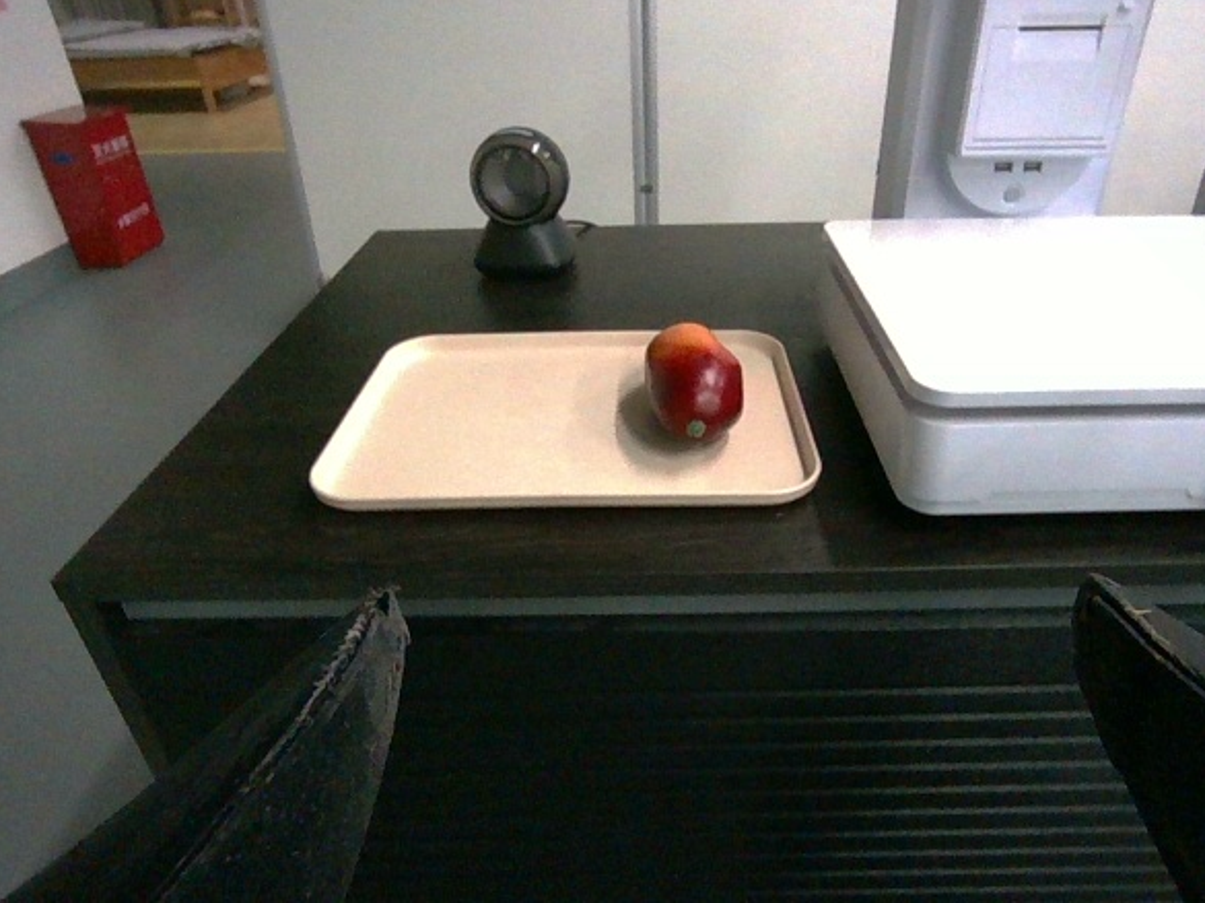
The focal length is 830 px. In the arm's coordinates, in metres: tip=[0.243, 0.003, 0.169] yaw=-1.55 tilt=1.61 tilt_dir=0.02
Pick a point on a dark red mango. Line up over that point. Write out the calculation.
Dark red mango: pixel (695, 380)
Spot straight below the gripper: below the image
Offset right in the image: about 0.014 m
Offset up in the image: about 0.374 m
Image right, in the arm's axes = (cos(yaw), sin(yaw)) = (cos(-1.55), sin(-1.55)) = (0.021, -1.000)
Image up, in the arm's axes = (-sin(yaw), cos(yaw)) = (1.000, 0.021)
Move = offset right * image right + offset up * image up = 0.014 * (0.021, -1.000) + 0.374 * (1.000, 0.021) = (0.374, -0.006) m
Goal = tip + move = (0.243, 0.003) + (0.374, -0.006) = (0.617, -0.003) m
Length of the move = sqrt(0.374^2 + (-0.006)^2) = 0.374 m
Lined up to begin with (within 0.02 m)? 0.374 >= 0.02, so no
